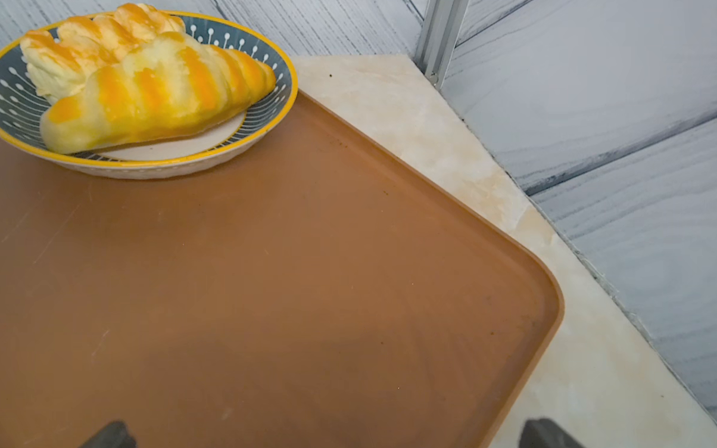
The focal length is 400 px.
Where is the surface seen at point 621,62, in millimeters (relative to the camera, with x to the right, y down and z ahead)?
(198, -115, 310)

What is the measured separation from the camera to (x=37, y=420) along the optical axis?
0.156m

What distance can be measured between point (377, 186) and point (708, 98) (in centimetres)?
21.7

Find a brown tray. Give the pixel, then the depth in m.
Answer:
(233, 282), 0.213 m

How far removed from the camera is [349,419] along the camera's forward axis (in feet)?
0.596

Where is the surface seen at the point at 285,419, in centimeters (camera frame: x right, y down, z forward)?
(-3.2, 7.8, 17.6)

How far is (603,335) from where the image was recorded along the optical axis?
243 millimetres

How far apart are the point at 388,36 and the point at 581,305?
310mm

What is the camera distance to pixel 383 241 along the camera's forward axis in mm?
253

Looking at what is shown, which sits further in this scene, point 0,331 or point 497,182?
point 497,182

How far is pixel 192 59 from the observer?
0.241 m

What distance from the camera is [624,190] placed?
316 mm

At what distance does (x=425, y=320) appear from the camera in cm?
22.2

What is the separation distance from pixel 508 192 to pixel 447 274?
106mm

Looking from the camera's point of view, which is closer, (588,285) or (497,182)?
(588,285)

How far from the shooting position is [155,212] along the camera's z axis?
23.4 centimetres

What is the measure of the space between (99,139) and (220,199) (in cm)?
7.6

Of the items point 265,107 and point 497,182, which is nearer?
point 265,107
